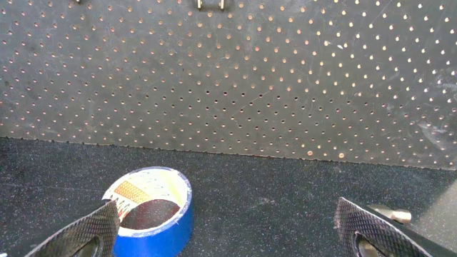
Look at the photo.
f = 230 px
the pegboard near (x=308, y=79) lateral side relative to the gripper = right
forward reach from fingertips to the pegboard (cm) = 25
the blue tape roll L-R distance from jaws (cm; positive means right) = -6
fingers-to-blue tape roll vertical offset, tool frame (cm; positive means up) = -11
